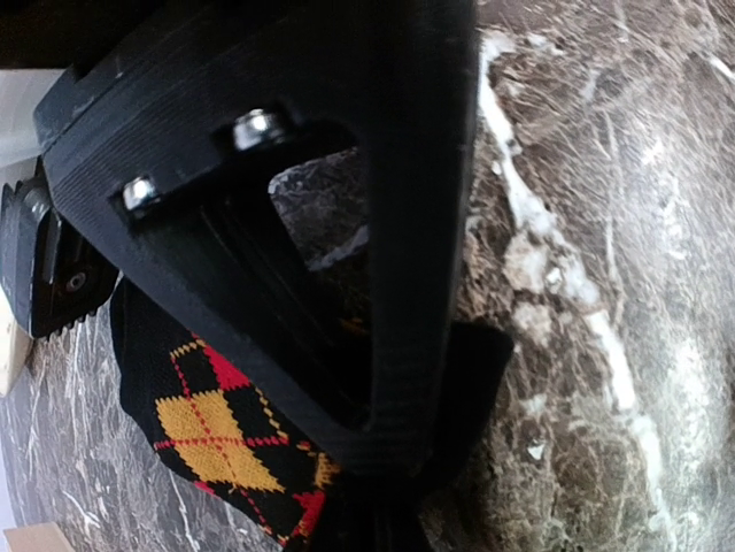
checking depth order, the point at (244, 349) or the point at (48, 447) nearer the camera? Answer in a sentence.
Of the point at (244, 349) and the point at (48, 447), the shallower in depth is the point at (244, 349).
Estimate the true distance between the point at (244, 349) and the point at (48, 447). (in cm) Answer in a sentence.
The segment joining the point at (244, 349) and the point at (48, 447) has a length of 31.3 cm.
Tell me the distance from the viewpoint to the point at (253, 476). (in cm) Answer in a sentence.
The distance from the camera to the point at (253, 476) comes out to 11.0 cm.
Which is further into the scene, the point at (320, 395) or the point at (226, 452)? Answer in a sentence.
Between the point at (320, 395) and the point at (226, 452), the greater distance from the camera belongs to the point at (226, 452).
How far away from the viewer does the point at (340, 191) sit (cm)? Answer in a sentence.
As far as I can tell, the point at (340, 191) is 11.8 cm from the camera.
How far from the camera would you say the point at (330, 269) is (cm)? Answer in a sentence.
The z-distance from the camera to the point at (330, 269) is 11.6 cm.
how far is the point at (320, 395) from the point at (226, 452) in real life
(in cm) Answer in a sentence.
The point at (320, 395) lies at a distance from the point at (226, 452) of about 7.4 cm.
